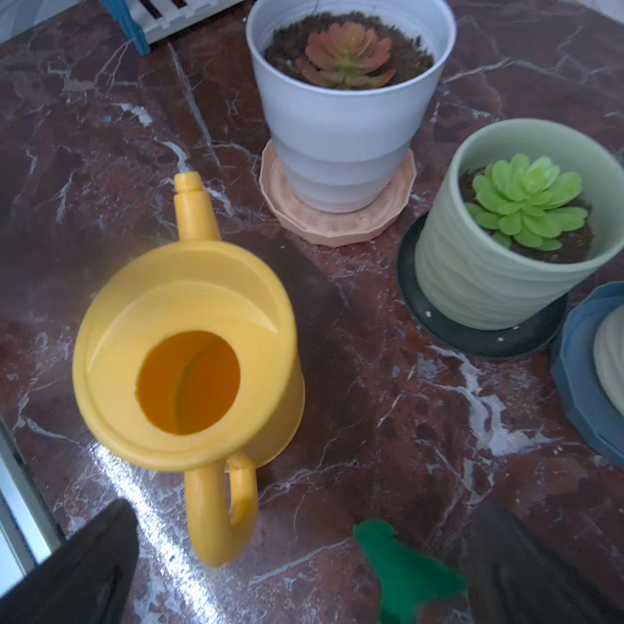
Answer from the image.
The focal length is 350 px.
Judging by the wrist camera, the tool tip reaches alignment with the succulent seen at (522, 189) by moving up.
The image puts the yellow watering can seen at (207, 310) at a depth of 15 cm.
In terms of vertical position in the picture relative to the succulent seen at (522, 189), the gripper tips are further down.
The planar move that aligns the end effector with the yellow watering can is 4 cm left and 2 cm up.
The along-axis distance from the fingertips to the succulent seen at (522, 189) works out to 15 cm.
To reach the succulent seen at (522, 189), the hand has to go right.
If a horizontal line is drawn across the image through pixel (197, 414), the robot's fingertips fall below it.
